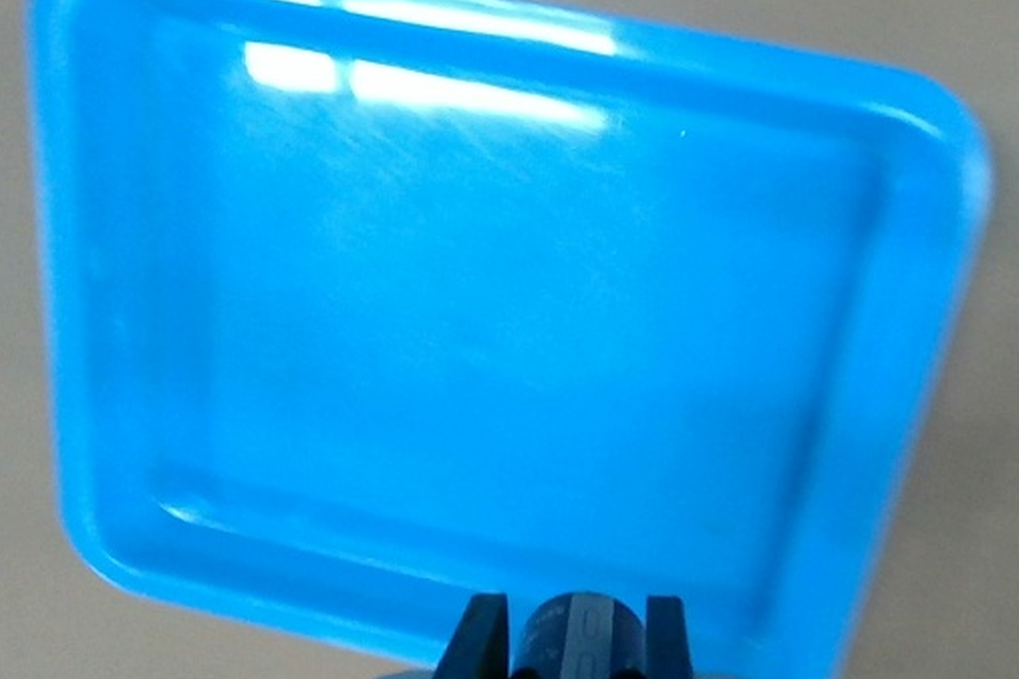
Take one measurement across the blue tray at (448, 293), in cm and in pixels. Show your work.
Physical size ~ 33.6 cm
Edge pixels: (43, 257), (920, 410)
Apparent size = sqrt((920 - 43)**2 + (410 - 257)**2) = 890 px
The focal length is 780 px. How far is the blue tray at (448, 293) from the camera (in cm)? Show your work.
Distance = focal length * physical size / apparent size = 780 * 33.6 / 890 = 29.4 cm
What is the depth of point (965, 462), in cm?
30.8
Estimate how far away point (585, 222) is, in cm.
29.6
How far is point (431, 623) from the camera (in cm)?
33.6
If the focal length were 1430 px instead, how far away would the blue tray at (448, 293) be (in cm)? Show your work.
Distance = focal length * physical size / apparent size = 1430 * 33.6 / 890 = 54.0 cm
